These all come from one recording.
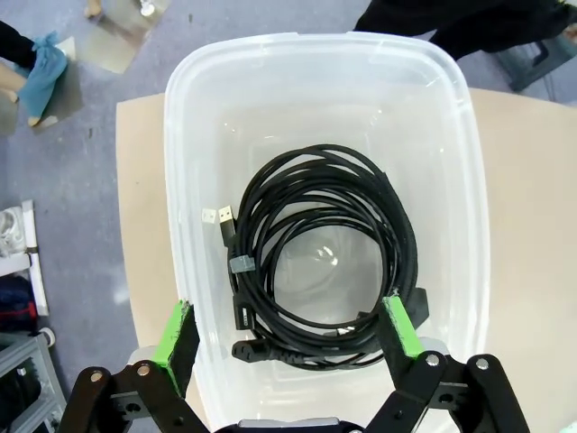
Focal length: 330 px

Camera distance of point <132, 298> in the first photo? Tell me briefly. 0.301 m.
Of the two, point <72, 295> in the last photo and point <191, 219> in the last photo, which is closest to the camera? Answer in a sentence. The closer one is point <191, 219> in the last photo.
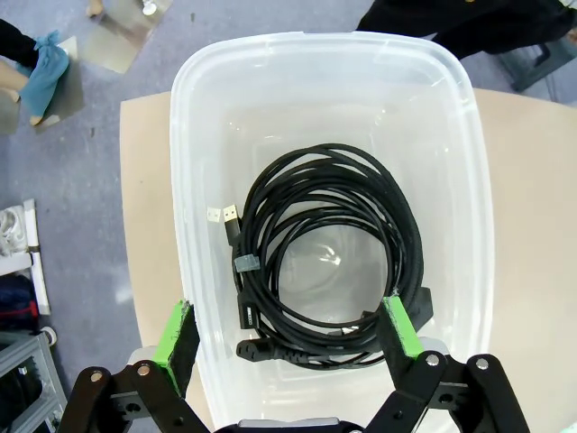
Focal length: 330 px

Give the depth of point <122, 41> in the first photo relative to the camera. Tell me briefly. About 1.114 m from the camera.
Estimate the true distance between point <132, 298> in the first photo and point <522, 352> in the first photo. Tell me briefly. approx 0.496 m
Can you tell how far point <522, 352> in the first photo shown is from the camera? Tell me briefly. About 0.343 m from the camera.
